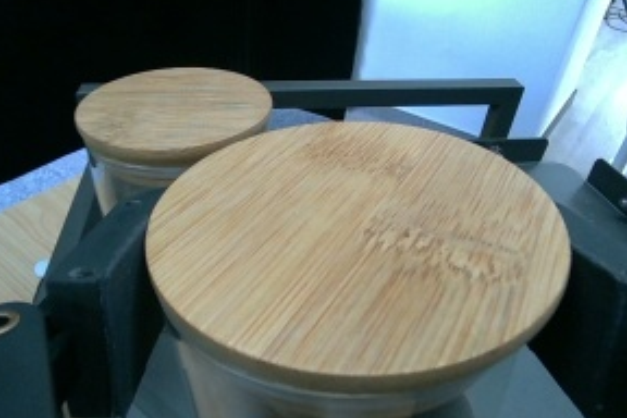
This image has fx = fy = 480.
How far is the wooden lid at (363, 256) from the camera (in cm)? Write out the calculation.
Real span ~ 6.1 cm
Edges: (149, 256), (569, 256)
Apparent span = 569 - 149 = 420 px
Depth = focal length * real span / apparent span = 480 * 6.1 / 420 = 7.0 cm
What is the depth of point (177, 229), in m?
0.075
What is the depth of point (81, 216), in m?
0.193
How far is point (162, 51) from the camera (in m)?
1.195
